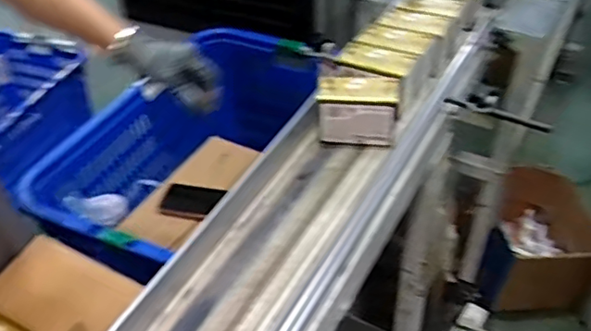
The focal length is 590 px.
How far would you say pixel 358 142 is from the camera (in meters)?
0.939

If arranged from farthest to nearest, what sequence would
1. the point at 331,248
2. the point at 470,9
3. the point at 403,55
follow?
1. the point at 470,9
2. the point at 403,55
3. the point at 331,248

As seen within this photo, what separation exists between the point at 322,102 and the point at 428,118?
193 mm

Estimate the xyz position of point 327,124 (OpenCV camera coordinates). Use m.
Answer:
(0.050, -0.064, 0.926)

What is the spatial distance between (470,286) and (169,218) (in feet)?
3.098

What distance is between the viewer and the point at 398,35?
1061 mm

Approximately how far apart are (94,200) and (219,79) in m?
0.422

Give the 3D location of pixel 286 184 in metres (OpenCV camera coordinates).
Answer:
(-0.013, 0.027, 0.849)

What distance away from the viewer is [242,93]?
5.356 ft

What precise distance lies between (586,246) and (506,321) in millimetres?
511

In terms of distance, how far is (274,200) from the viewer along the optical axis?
84.0 cm

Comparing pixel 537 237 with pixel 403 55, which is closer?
pixel 403 55

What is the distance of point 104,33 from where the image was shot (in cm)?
85.4

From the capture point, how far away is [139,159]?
135.0 cm

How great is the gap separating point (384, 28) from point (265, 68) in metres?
0.500

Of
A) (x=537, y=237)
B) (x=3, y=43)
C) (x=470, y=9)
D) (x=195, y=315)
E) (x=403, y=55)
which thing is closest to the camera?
(x=195, y=315)

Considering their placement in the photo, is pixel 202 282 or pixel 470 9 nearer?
pixel 202 282

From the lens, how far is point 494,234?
1.606 meters

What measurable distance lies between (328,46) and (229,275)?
0.530 metres

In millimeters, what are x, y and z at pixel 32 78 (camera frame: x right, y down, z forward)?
(-980, -327, 2221)

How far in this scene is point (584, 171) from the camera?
255.5 centimetres

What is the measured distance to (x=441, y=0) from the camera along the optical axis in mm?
1179

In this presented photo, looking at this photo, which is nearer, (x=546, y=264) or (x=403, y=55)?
(x=403, y=55)
